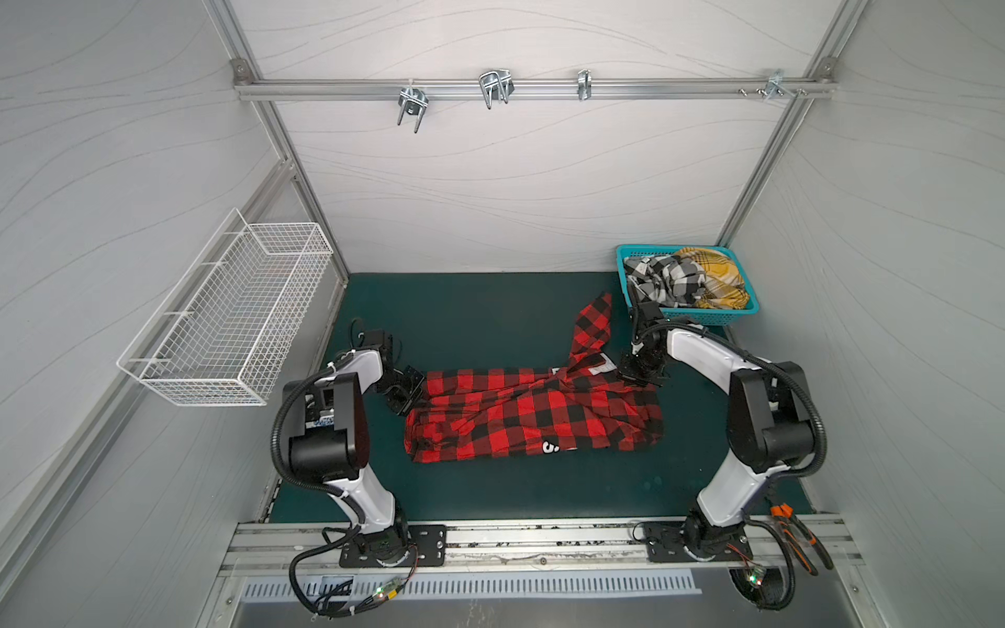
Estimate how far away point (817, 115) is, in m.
0.857
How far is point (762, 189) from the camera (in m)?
1.025
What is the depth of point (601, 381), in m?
0.937
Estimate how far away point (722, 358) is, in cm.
57.0
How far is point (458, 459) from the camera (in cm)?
85.8
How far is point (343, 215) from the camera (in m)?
1.105
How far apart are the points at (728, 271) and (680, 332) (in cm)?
53.6
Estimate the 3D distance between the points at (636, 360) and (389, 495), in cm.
54.8
